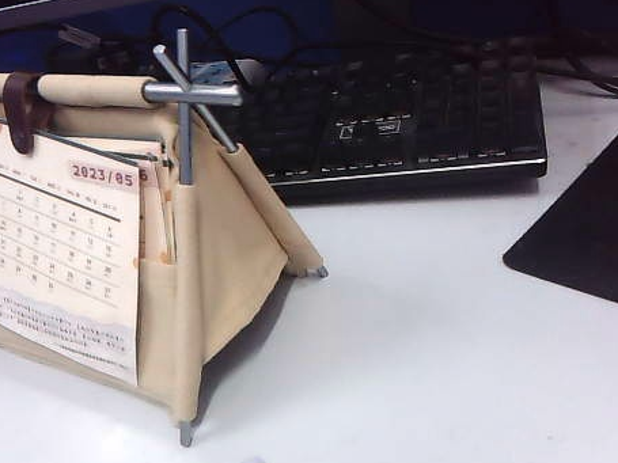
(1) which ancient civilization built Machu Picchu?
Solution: The Inca
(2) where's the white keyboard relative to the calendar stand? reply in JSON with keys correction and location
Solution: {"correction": "the keyboard is black, not white", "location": "behind the stand, to the right"}
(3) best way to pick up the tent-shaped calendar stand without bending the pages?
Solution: Lift gently by the top bar
(4) Depth estimate for the point at x=95, y=265, please. Round it.
Solution: From where the picture was taken, the point at x=95, y=265 is about 29 centimetres away.
(5) Which is closer to where the photo was taken from, the point at x=239, y=308 or the point at x=401, y=254?
Solution: Between the point at x=239, y=308 and the point at x=401, y=254, the one that comes first in depth is the point at x=239, y=308.
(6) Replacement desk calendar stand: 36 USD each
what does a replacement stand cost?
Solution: A replacement stand costs 36 USD.
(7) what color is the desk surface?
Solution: White
(8) Say which is more distant from the camera: the point at x=140, y=314 or the black keyboard at x=398, y=109.
Solution: Between the black keyboard at x=398, y=109 and the point at x=140, y=314, the one that lies farther from the camera is the black keyboard at x=398, y=109.
(9) I'm wondering how far the point at x=239, y=308 is from the black keyboard at x=398, y=109. Round it.
Solution: The distance from the black keyboard at x=398, y=109 to the point at x=239, y=308 is 21 centimetres.
